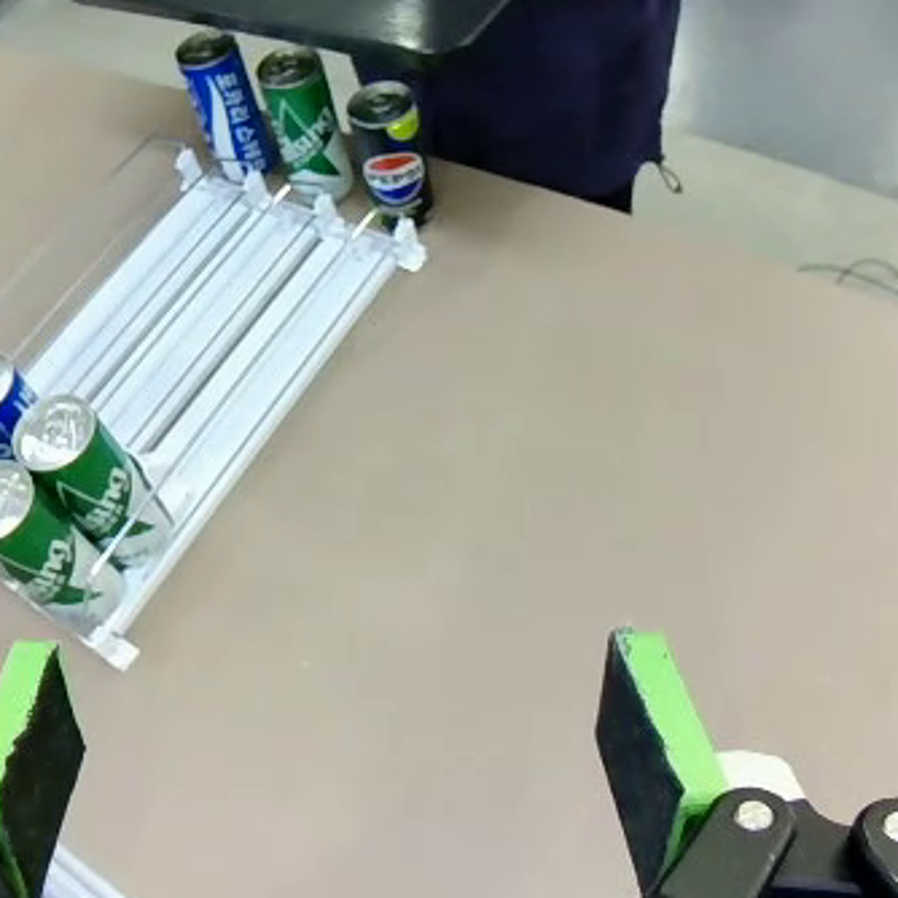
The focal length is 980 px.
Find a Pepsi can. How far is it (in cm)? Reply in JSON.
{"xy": [385, 116], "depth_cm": 68.7}
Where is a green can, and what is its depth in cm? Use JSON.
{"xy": [14, 520], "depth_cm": 50.8}
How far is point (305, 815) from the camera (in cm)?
52.0
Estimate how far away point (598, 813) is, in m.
0.488
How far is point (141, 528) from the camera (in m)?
0.607
